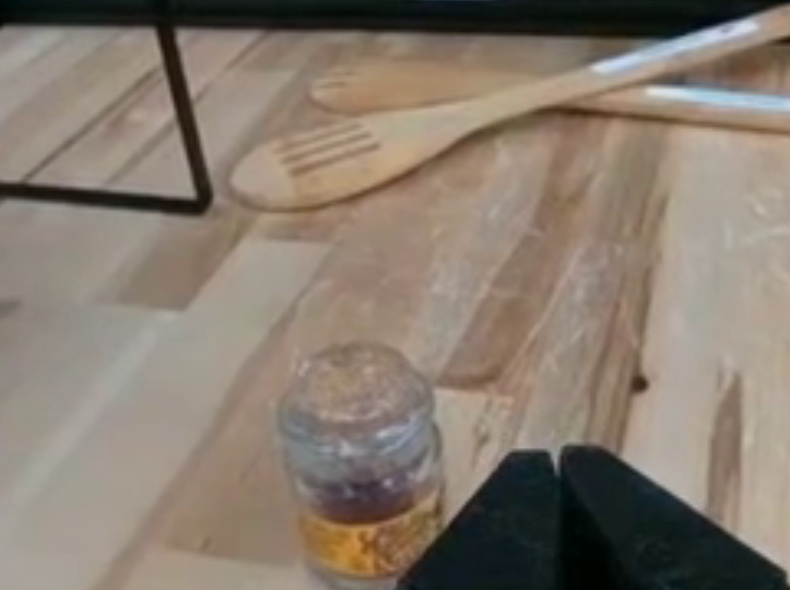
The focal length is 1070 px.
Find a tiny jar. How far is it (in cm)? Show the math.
Pixel: (362, 404)
Endpoints: (291, 477), (437, 458)
Apparent size = sqrt((437 - 291)^2 + (477 - 458)^2) = 147 px
True size: about 3.7 cm
Distance = focal length * true size / apparent size = 1070 * 3.7 / 147 = 26.9 cm
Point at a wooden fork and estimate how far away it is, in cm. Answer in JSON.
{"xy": [309, 168], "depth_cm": 46.6}
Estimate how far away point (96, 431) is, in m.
0.35
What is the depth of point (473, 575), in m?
0.07
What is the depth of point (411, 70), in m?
0.56
